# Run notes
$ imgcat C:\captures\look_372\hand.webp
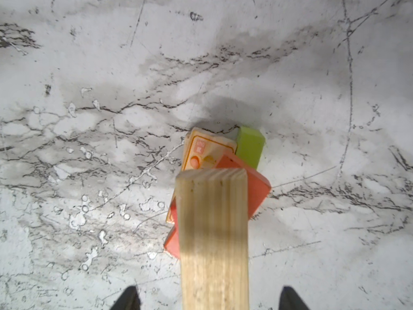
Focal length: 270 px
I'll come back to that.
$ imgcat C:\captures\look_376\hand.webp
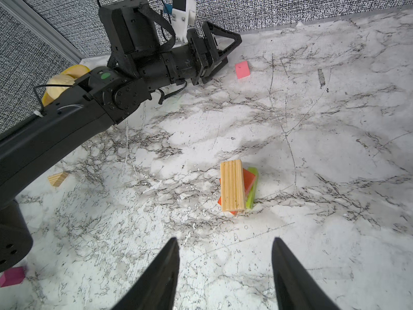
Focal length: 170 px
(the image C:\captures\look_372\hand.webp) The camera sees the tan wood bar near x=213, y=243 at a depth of 11 cm.
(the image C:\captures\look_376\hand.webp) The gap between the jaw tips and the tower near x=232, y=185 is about 13 cm.
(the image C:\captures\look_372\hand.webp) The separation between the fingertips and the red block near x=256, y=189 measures 6 cm.
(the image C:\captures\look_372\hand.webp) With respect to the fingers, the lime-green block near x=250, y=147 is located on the right.
